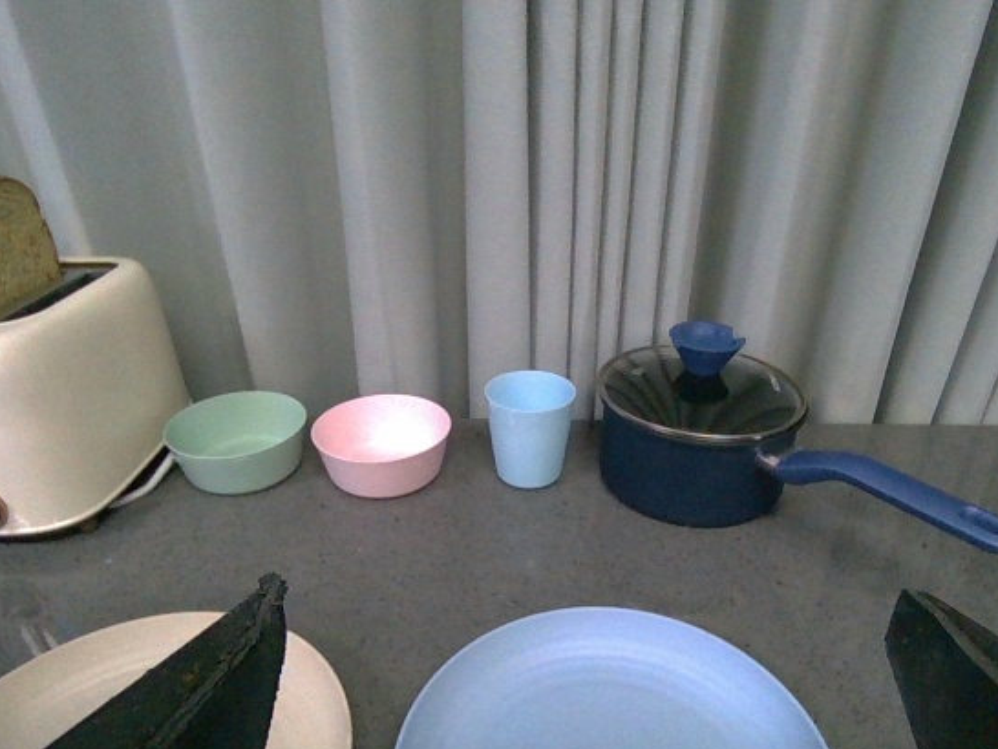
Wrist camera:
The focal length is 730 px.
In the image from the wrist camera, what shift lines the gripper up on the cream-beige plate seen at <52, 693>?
left by 270 millimetres, down by 250 millimetres
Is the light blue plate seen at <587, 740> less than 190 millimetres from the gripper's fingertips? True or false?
false
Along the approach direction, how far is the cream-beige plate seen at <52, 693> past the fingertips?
around 202 millimetres
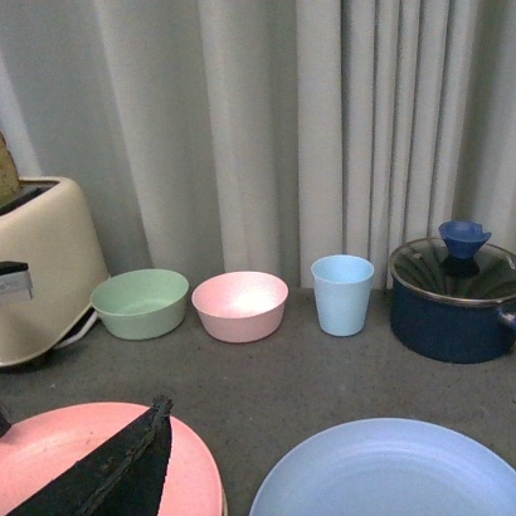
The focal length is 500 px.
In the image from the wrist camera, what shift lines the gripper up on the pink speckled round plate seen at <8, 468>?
left by 274 millimetres, down by 247 millimetres
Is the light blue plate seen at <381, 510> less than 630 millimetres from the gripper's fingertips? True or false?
true
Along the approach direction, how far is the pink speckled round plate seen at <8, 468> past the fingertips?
around 208 millimetres
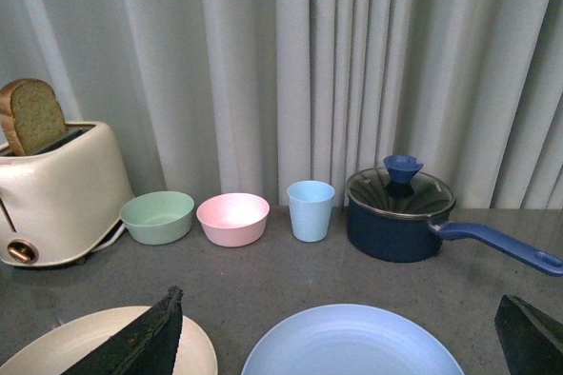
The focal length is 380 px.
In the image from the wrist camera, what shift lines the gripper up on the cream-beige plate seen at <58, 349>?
left by 271 millimetres, down by 250 millimetres
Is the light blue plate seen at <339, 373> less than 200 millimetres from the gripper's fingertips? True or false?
false
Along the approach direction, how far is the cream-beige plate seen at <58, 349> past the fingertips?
around 201 millimetres
